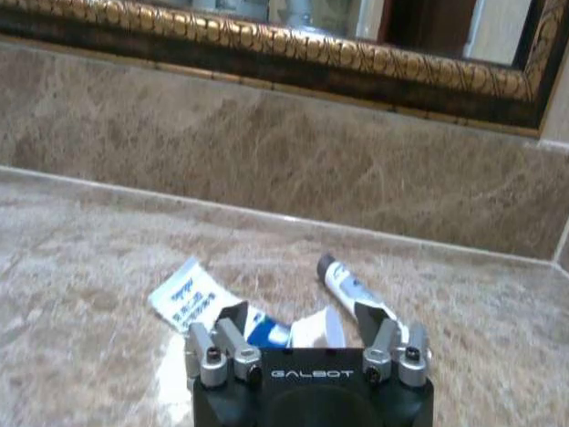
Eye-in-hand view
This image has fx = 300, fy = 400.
<question>I need to know if point <423, 264> is closer than 0.2m to the camera.</question>
<answer>Nope</answer>
<question>Point to a white-blue tube.</question>
<answer><346, 287></answer>
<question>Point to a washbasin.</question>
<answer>The camera can't see the washbasin from here.</answer>
<question>Point to the backsplash, then give the depth in metres.</question>
<answer><266, 159>, 0.38m</answer>
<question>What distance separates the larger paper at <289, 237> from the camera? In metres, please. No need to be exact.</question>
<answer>I don't see the larger paper anywhere in the frame.</answer>
